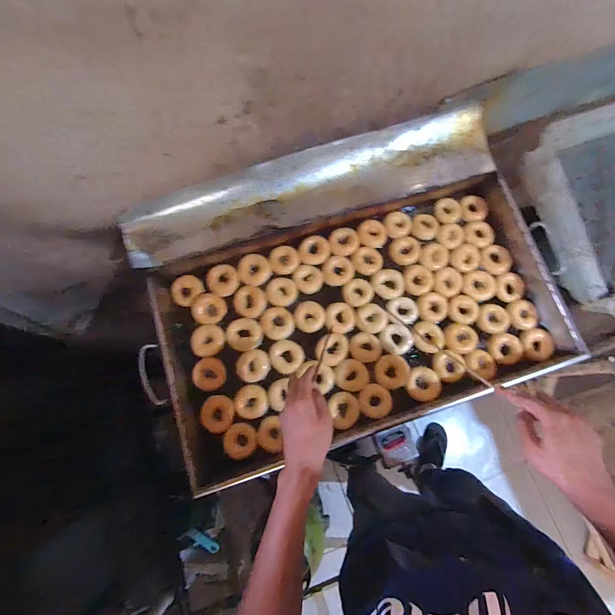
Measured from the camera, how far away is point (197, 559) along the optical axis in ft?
3.562

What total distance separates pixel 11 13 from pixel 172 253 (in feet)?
1.383

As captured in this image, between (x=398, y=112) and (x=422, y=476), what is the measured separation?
1.361m

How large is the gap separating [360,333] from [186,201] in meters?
0.466

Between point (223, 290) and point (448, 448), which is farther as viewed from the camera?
point (448, 448)

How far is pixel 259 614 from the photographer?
0.393m

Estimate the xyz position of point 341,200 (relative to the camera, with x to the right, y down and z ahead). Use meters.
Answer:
(0.083, -0.253, 0.751)

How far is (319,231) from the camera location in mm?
772

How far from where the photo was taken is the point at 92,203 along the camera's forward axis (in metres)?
0.631

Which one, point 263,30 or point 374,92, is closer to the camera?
point 263,30

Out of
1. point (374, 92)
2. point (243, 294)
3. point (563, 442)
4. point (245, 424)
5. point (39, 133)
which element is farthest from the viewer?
point (243, 294)

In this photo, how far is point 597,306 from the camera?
2.388 ft

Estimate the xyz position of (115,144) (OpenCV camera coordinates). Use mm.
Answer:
(-299, -257, 529)

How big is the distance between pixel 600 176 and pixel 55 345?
1.509 m

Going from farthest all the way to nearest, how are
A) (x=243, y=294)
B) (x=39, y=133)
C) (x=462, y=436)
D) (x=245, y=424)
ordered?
(x=462, y=436)
(x=243, y=294)
(x=245, y=424)
(x=39, y=133)

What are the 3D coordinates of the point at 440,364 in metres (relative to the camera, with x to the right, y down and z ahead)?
(0.303, 0.129, 0.706)

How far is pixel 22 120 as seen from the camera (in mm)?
458

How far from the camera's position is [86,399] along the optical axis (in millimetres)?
893

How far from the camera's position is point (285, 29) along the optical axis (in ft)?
1.420

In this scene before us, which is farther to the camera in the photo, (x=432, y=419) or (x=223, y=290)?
(x=432, y=419)

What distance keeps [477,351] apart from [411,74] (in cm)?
57.8

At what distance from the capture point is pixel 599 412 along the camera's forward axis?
125.9cm

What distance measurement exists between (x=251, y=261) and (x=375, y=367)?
0.383 m
